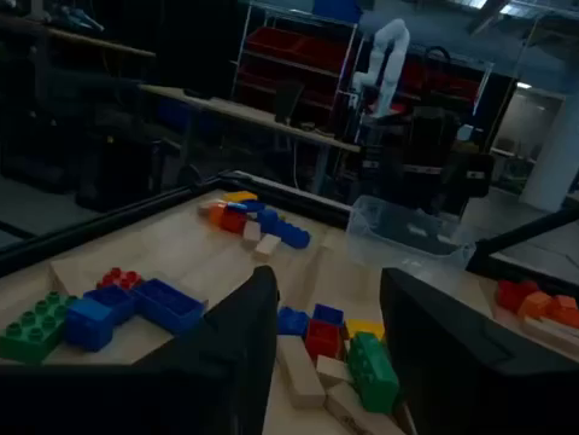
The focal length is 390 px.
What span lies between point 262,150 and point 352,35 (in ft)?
4.06

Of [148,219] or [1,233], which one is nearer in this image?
[148,219]

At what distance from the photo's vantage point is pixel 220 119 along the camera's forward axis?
352.1 cm

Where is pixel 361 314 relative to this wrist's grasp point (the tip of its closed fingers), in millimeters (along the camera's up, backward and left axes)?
(-99, -366, -75)

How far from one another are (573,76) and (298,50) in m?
2.47

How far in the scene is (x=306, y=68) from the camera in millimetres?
3377

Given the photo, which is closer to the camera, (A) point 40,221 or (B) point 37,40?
(A) point 40,221

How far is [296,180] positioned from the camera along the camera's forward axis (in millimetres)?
3430

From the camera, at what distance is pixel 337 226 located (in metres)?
0.77

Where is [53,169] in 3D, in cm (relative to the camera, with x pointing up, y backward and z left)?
(32.2, -266.6, 159.7)

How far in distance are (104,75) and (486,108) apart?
3.40 meters

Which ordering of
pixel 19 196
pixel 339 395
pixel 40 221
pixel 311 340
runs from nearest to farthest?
pixel 339 395
pixel 311 340
pixel 40 221
pixel 19 196

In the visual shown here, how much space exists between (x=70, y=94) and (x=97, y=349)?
3556 mm

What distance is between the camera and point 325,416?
1.024ft

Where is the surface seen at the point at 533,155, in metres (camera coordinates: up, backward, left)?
(0.554, -3.416, -2.180)

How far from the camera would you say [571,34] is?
3352 millimetres

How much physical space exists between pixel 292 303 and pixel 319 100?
316.2 centimetres

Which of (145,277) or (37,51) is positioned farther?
(37,51)

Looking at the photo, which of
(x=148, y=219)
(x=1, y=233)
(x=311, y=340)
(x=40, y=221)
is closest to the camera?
(x=311, y=340)

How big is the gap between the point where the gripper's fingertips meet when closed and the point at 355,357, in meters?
0.26

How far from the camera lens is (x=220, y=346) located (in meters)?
0.06

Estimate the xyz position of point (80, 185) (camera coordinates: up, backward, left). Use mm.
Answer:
(220, -2711, 1441)

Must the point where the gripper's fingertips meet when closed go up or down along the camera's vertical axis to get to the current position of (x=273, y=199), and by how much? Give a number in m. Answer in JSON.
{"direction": "up", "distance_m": 0.056}

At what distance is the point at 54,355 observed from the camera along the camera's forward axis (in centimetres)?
30.6

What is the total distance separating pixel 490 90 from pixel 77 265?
381.1cm

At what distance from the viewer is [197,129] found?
3.54 meters

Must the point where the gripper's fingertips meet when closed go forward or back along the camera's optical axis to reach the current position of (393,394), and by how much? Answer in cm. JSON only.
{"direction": "forward", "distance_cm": 19.6}
